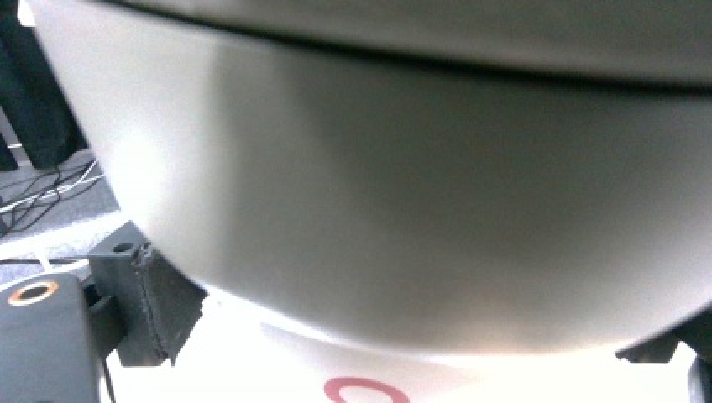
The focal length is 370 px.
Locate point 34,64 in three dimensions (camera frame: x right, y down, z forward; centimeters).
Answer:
(-130.5, -55.7, 146.9)

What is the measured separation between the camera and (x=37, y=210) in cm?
143.3

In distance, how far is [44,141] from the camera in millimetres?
1599

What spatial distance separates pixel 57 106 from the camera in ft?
5.21

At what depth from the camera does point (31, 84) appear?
4.872 feet

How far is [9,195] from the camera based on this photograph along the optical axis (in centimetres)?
147.0

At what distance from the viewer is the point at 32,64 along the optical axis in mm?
1466

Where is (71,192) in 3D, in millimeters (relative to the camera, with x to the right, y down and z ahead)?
(-1213, -41, 1538)

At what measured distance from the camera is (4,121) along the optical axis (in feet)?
4.98

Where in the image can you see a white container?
(403,209)

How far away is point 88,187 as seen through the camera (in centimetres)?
157.9
